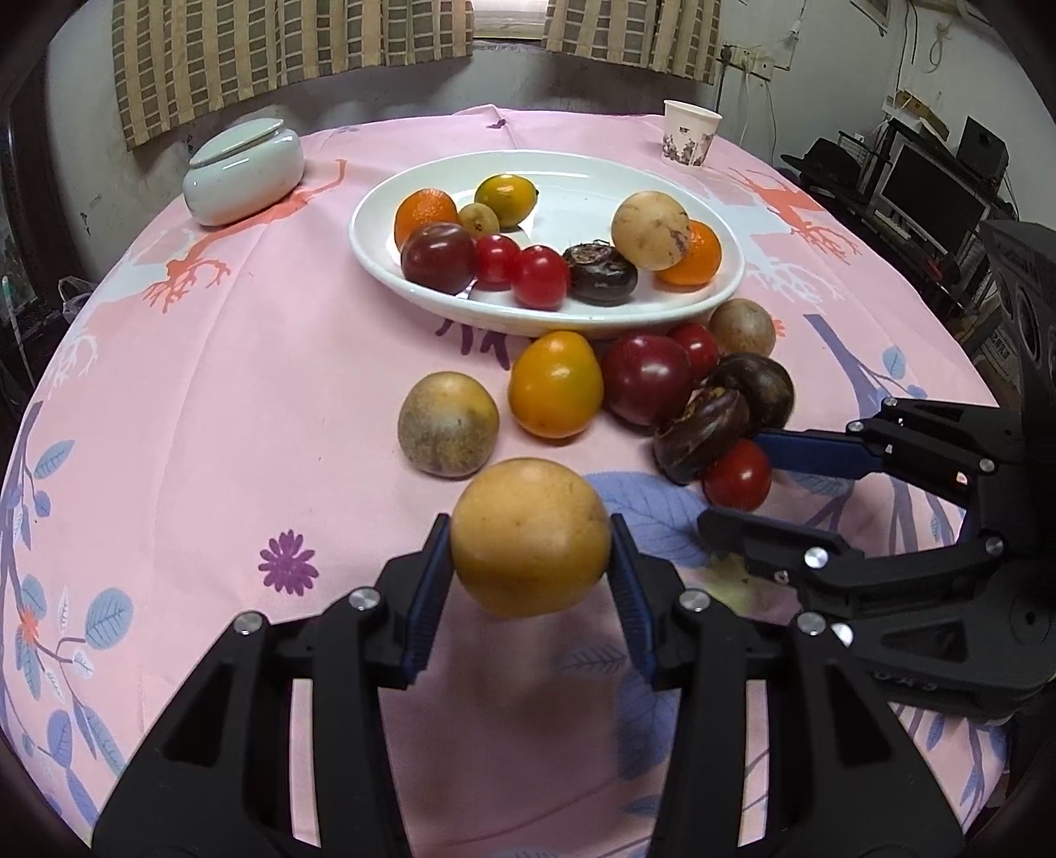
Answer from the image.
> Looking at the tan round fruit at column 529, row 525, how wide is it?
4.2 centimeters
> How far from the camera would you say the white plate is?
30.6 centimeters
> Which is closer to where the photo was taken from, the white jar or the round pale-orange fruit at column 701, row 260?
The round pale-orange fruit
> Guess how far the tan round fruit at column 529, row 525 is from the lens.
9.7 centimeters
